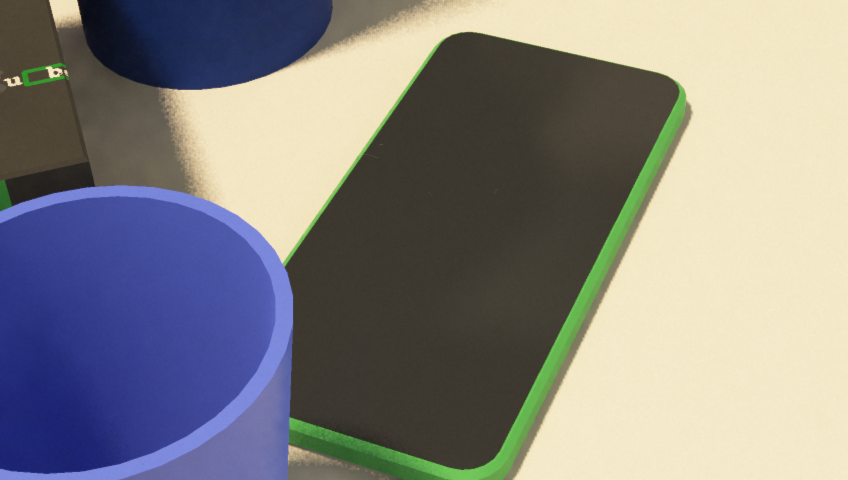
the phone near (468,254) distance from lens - 402 mm.
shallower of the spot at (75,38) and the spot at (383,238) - The spot at (383,238).
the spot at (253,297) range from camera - 293 mm.
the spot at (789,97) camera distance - 455 mm.
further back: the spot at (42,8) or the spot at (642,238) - The spot at (642,238).
